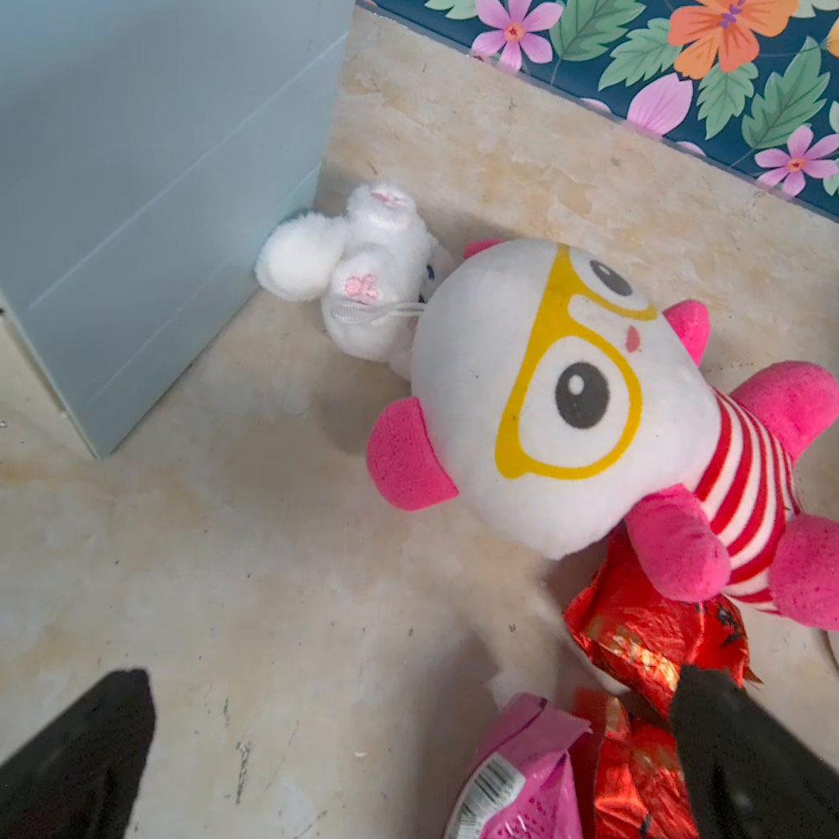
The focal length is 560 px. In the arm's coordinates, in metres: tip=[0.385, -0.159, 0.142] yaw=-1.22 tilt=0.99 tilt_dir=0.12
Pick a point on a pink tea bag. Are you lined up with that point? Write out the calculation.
Pink tea bag: pixel (513, 834)
Going straight down, the gripper lands at: (310, 694)
Gap right in the picture ≈ 0.061 m
Gap up in the picture ≈ -0.036 m
Picture right, in the arm's axes = (cos(yaw), sin(yaw)) = (cos(-1.22), sin(-1.22)) = (0.344, -0.939)
Picture up, in the arm's axes = (-sin(yaw), cos(yaw)) = (0.939, 0.344)
Move = gap right · picture right + gap up · picture up = 0.061 · (0.344, -0.939) + (-0.036) · (0.939, 0.344) = (-0.013, -0.070) m
Goal = tip + move = (0.385, -0.159) + (-0.013, -0.070) = (0.372, -0.229) m
Distance to move = √((-0.013)² + (-0.070)²) = 0.071 m
Lined up (within 0.02 m)? 0.071 ≥ 0.02, so no
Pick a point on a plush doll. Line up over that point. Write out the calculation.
Plush doll: pixel (563, 421)
Going straight down, the gripper lands at: (310, 694)
Gap right in the picture ≈ 0.065 m
Gap up in the picture ≈ 0.076 m
Picture right, in the arm's axes = (cos(yaw), sin(yaw)) = (cos(-1.22), sin(-1.22)) = (0.344, -0.939)
Picture up, in the arm's axes = (-sin(yaw), cos(yaw)) = (0.939, 0.344)
Move = gap right · picture right + gap up · picture up = 0.065 · (0.344, -0.939) + 0.076 · (0.939, 0.344) = (0.094, -0.035) m
Goal = tip + move = (0.385, -0.159) + (0.094, -0.035) = (0.479, -0.194) m
Distance to move = √(0.094² + (-0.035)²) = 0.100 m
Lined up before the move (within 0.02 m)? 0.100 ≥ 0.02, so no
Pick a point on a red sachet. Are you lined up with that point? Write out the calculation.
Red sachet: pixel (642, 636)
Going straight down, the gripper lands at: (310, 694)
Gap right in the picture ≈ 0.123 m
Gap up in the picture ≈ 0.019 m
Picture right, in the arm's axes = (cos(yaw), sin(yaw)) = (cos(-1.22), sin(-1.22)) = (0.344, -0.939)
Picture up, in the arm's axes = (-sin(yaw), cos(yaw)) = (0.939, 0.344)
Move = gap right · picture right + gap up · picture up = 0.123 · (0.344, -0.939) + 0.019 · (0.939, 0.344) = (0.060, -0.109) m
Goal = tip + move = (0.385, -0.159) + (0.060, -0.109) = (0.445, -0.268) m
Distance to move = √(0.060² + (-0.109)²) = 0.124 m
Lined up (within 0.02 m)? 0.124 ≥ 0.02, so no
